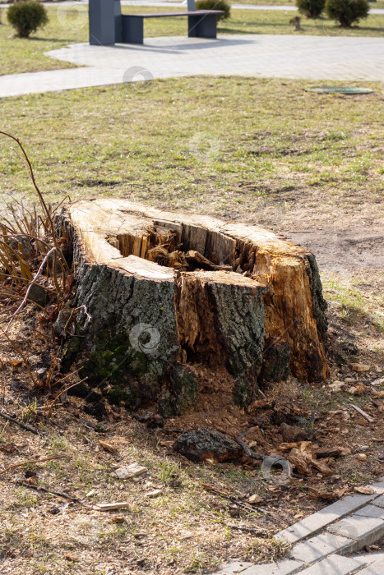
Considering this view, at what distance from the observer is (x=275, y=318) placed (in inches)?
156

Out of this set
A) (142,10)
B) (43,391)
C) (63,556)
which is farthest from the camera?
(142,10)

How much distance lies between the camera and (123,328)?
3557 millimetres

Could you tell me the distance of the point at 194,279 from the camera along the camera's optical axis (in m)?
3.63

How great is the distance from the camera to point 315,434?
11.6ft

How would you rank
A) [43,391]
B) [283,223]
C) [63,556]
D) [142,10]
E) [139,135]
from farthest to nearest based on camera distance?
[142,10] → [139,135] → [283,223] → [43,391] → [63,556]

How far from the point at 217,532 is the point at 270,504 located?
337mm

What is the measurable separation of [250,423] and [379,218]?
402 cm

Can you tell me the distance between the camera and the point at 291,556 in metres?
2.64

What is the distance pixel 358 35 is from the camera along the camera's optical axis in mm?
22000

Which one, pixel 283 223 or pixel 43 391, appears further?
pixel 283 223

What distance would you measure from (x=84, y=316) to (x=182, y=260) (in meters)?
0.79

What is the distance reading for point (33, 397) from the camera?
11.8 feet

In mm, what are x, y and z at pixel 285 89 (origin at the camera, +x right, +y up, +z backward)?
(1781, 3772, -13234)

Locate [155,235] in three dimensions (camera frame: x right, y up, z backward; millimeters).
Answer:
(-221, 319, -4262)

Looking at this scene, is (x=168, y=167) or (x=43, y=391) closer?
(x=43, y=391)

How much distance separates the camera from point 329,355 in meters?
4.30

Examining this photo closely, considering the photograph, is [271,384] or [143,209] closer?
[271,384]

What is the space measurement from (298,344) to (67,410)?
1360 mm

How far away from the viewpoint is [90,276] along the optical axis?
12.1ft

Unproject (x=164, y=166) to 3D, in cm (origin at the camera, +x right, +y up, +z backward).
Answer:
(-34, 149, -855)

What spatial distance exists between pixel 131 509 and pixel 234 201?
4.84 meters

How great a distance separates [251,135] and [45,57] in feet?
28.1
